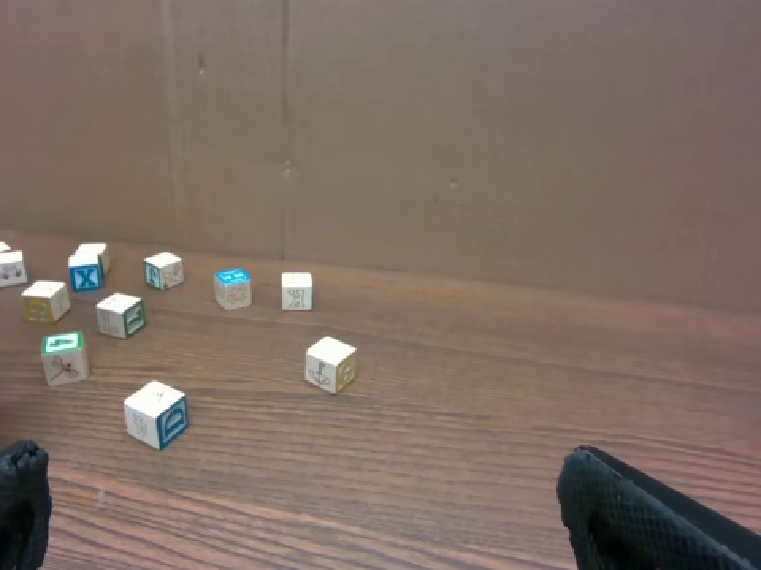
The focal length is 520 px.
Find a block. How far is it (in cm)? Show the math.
Position in the image: (156, 412)
Opposite edges: (131, 433), (184, 396)
Size in pixels = √((184 - 131)² + (433 - 396)²) = 65 px
Actual size ≈ 4.5 cm
Depth = focal length · actual size / size in pixels = 520 · 4.5 / 65 = 36.0 cm
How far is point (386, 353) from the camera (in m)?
0.46
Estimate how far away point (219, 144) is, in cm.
61.5
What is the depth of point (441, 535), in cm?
29.4
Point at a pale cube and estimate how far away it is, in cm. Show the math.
Position in the image: (64, 353)
Opposite edges: (60, 334), (69, 383)
Size in pixels = √((69 - 60)² + (383 - 334)²) = 50 px
Actual size ≈ 3.9 cm
Depth = focal length · actual size / size in pixels = 520 · 3.9 / 50 = 40.6 cm
